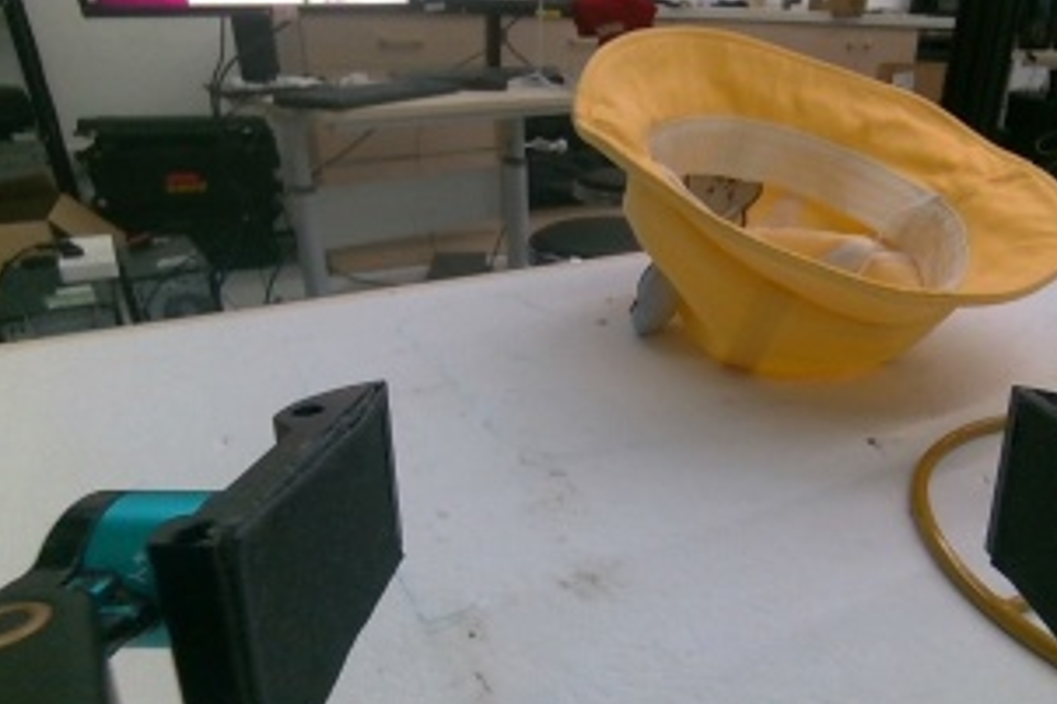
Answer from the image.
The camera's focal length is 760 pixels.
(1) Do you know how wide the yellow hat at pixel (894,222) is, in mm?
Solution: roughly 157 millimetres
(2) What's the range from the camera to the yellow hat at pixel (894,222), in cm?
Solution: roughly 37.5 centimetres
